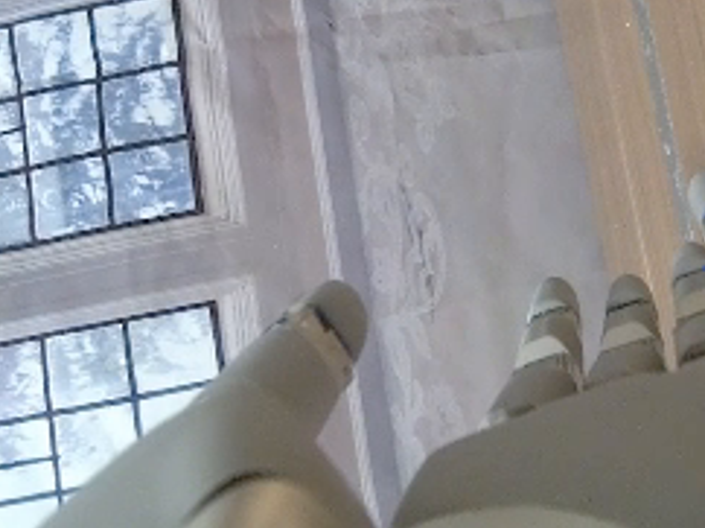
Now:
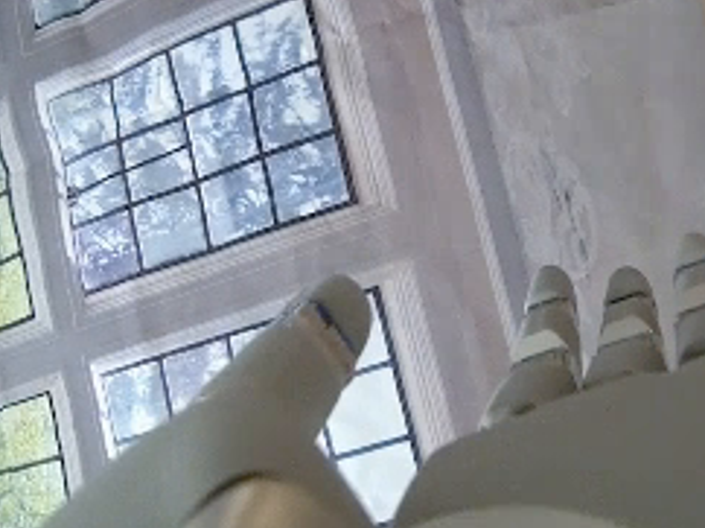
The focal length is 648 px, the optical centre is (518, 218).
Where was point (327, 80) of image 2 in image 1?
[186, 83]
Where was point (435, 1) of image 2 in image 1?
[309, 23]
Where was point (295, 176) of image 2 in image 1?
[139, 177]
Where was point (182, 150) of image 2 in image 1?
[14, 133]
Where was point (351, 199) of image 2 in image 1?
[197, 209]
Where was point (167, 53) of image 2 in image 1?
[9, 28]
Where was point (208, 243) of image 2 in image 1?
[32, 236]
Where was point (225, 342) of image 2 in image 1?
[40, 343]
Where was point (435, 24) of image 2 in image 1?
[306, 46]
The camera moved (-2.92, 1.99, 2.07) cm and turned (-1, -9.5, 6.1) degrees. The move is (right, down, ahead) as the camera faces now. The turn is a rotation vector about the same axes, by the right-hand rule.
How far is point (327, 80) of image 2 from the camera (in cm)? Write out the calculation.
Same point in image 1: (186, 83)
Lens distortion: small, but non-square pixels can throw off triangulation
Depth by eye: about 53.1 cm
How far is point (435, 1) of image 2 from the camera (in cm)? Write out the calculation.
Same point in image 1: (309, 23)
Lens distortion: small, but non-square pixels can throw off triangulation
Depth by eye: about 52.2 cm
